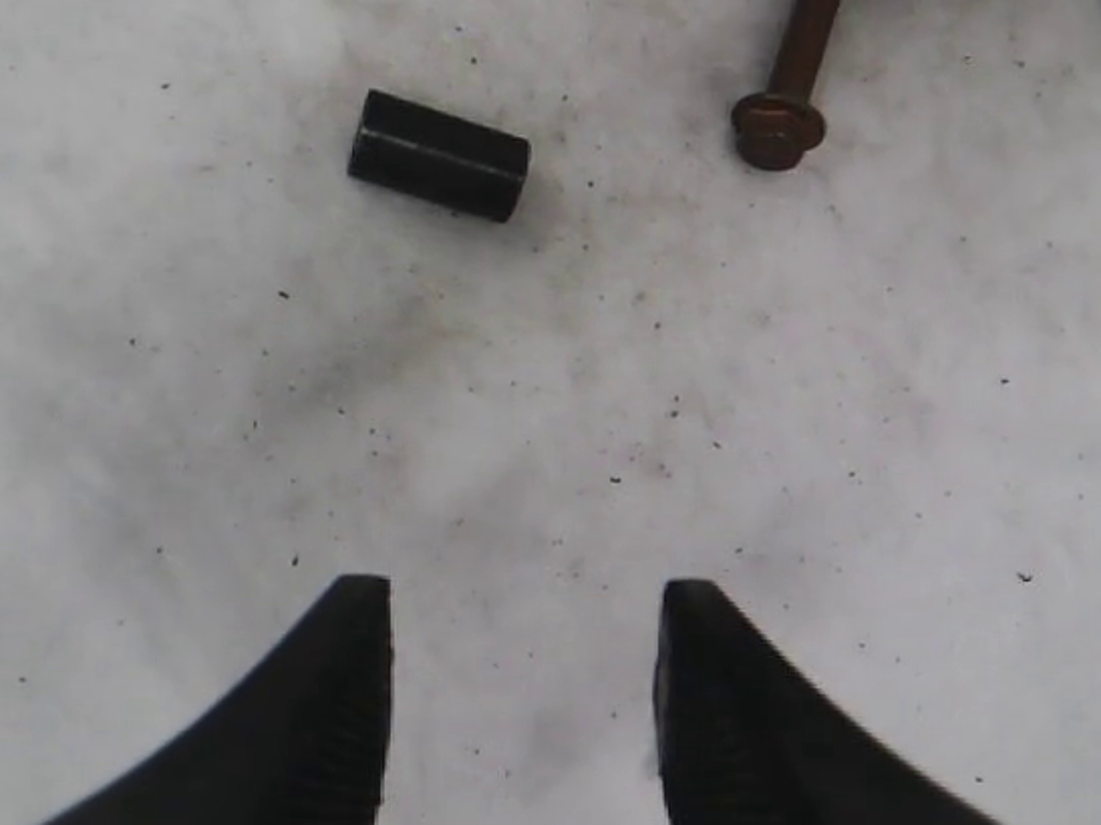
Give the true size of the loose sleeve along its longest axis. Give it in m. Answer: 0.033 m
Give me the depth of the loose sleeve. Give it in m. Answer: 0.192 m
Width of the loose sleeve please. Give it in m. Answer: 0.017 m
